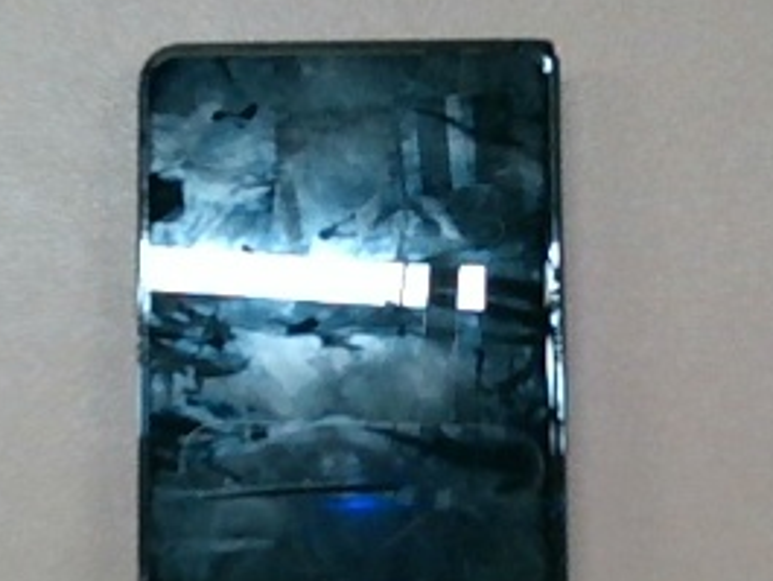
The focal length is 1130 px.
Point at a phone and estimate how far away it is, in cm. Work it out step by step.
Pixel: (351, 211)
Opposite edges: (140, 515), (563, 510)
Size in the image = sqrt((563 - 140)^2 + (515 - 510)^2) = 423 px
Real size ≈ 6.9 cm
Distance = focal length * real size / size in the image = 1130 * 6.9 / 423 = 18.4 cm
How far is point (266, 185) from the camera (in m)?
0.184
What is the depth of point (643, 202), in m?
0.202
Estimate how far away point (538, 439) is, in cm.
18.4
